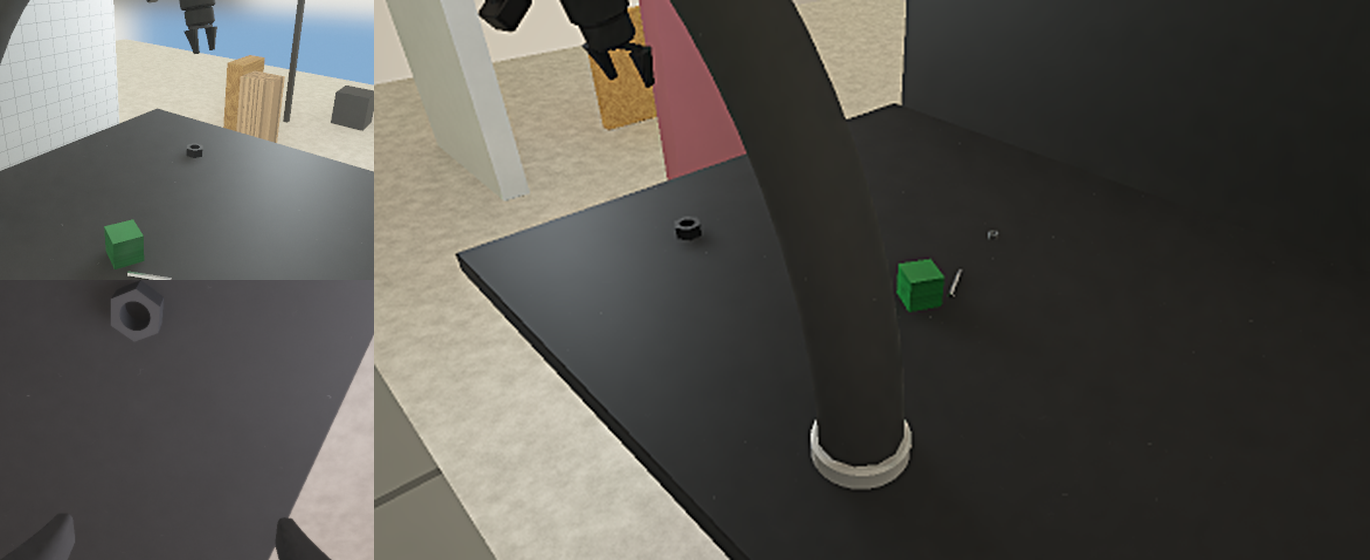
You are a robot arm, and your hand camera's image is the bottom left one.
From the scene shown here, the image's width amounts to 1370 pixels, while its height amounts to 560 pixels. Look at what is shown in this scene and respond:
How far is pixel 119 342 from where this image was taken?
13.05 inches

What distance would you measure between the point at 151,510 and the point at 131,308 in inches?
8.19

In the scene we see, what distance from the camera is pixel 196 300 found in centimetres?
30.6

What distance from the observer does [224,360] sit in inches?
12.98

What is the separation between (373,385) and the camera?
1.367m

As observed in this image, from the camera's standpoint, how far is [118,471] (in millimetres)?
411

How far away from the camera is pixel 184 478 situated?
407 mm

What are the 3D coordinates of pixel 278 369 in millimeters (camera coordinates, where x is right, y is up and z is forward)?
(68, 37, 329)

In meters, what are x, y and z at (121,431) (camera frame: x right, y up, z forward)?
(-0.055, -0.010, 0.382)

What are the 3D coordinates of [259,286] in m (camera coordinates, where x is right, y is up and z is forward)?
(0.047, 0.087, 0.295)

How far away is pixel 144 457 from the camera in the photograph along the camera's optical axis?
397mm

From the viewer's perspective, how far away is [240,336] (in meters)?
0.317

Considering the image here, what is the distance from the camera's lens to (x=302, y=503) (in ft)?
5.598
